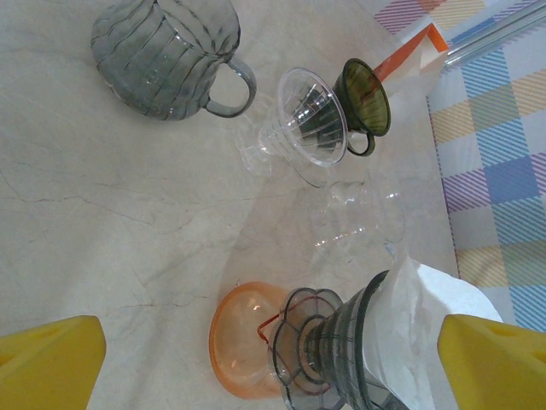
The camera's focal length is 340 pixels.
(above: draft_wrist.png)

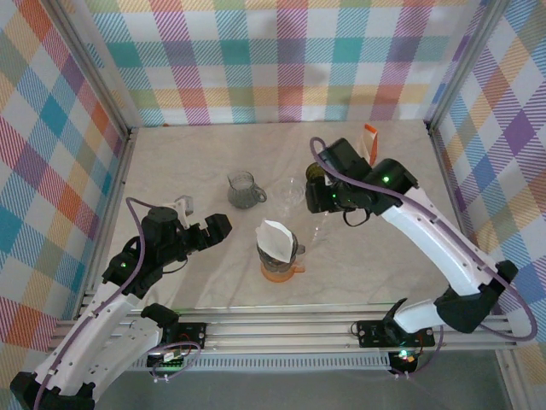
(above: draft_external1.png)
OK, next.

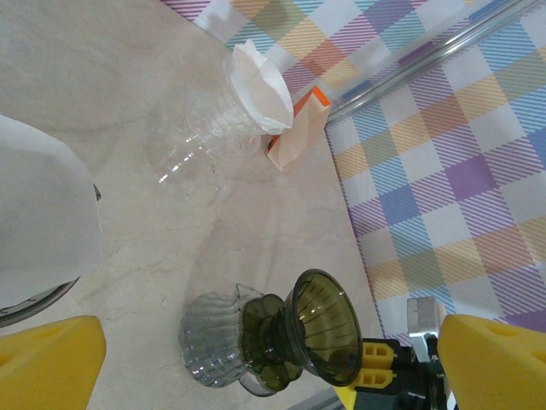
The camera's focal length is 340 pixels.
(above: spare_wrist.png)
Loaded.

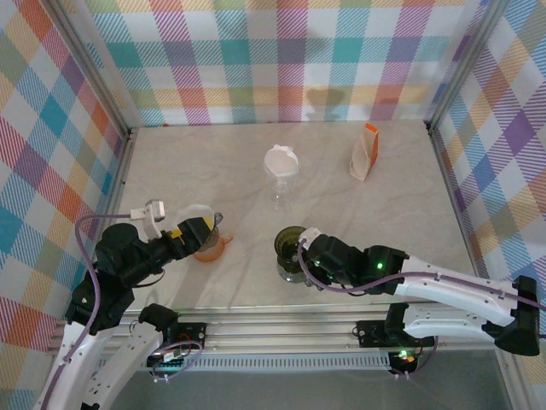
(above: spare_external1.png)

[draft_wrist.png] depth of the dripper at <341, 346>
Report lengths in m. 0.20
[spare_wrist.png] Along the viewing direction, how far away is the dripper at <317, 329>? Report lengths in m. 0.35
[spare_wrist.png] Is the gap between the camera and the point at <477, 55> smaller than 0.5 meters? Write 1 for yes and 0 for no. 0
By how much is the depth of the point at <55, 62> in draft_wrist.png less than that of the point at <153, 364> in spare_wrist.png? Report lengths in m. 0.09
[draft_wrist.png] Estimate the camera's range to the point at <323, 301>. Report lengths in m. 0.27
